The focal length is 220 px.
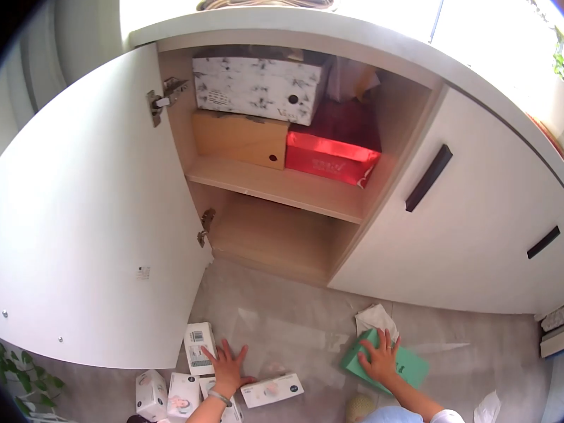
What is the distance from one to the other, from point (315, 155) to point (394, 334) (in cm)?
62.4

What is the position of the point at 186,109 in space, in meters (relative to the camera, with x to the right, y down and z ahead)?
(-0.194, -0.208, 0.374)

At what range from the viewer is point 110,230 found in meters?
0.318

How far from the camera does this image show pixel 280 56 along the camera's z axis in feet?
0.993

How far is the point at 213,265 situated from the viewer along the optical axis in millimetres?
721

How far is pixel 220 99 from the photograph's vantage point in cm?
37.8

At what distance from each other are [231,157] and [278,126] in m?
0.144

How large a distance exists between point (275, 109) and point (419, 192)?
11.15 inches

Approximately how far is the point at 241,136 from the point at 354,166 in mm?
234

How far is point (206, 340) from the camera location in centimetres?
51.8

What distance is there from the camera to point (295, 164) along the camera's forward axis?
45.7 centimetres

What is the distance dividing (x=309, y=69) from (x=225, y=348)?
72.0 cm

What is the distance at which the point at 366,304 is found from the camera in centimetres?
66.9

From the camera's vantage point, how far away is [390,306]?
0.662 metres

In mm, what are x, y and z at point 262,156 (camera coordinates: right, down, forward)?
(-41, -115, 447)

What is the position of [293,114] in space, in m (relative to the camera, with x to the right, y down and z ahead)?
(0.019, -0.177, 0.369)

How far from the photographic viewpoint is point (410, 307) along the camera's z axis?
63.7cm

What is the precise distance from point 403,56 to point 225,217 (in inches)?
23.75
